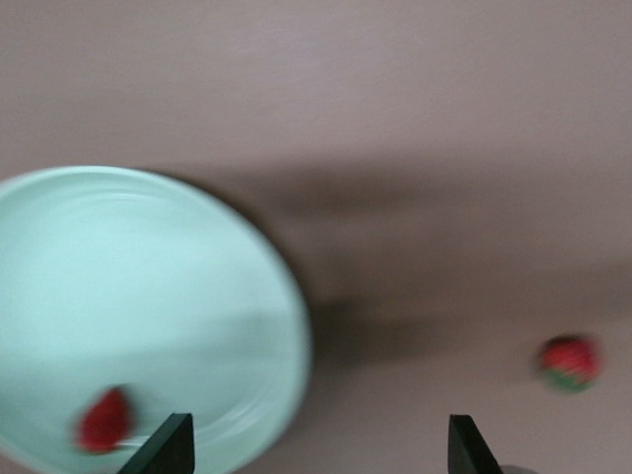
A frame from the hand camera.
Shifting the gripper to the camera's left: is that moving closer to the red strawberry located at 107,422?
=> Yes
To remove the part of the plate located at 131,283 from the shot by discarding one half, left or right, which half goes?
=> Left
